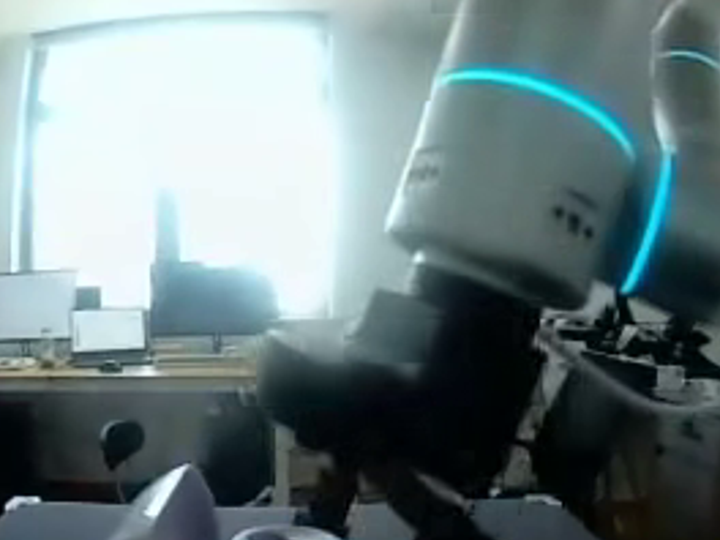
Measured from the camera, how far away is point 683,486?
5.181ft

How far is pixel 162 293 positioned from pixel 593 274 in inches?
94.00

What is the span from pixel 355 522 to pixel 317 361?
1.473 ft

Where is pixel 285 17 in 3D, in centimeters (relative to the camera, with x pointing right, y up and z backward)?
(-34.5, 136.9, -284.9)

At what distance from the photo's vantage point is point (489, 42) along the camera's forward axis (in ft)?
0.765

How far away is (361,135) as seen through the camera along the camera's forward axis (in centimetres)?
284.7

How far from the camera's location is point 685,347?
1.857 m

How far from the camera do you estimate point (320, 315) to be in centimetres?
276.9

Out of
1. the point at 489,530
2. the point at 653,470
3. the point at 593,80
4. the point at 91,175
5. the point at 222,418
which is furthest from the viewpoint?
the point at 91,175

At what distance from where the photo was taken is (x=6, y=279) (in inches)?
92.08

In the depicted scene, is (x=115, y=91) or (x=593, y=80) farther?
(x=115, y=91)

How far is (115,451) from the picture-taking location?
1607 mm

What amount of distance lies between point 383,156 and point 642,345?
155.1cm

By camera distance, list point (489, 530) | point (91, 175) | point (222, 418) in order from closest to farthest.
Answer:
point (489, 530) → point (222, 418) → point (91, 175)

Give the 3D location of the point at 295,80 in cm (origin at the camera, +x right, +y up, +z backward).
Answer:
(-29.6, 99.1, -284.7)

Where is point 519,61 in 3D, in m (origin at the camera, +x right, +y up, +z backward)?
(0.067, 0.090, -0.225)

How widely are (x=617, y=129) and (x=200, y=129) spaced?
278.4cm

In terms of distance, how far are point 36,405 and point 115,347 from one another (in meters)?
0.517

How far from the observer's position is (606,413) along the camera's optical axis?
1350 mm

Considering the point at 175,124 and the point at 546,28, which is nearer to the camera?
the point at 546,28

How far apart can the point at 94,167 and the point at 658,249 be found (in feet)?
9.586

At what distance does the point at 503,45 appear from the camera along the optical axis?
22.8 centimetres
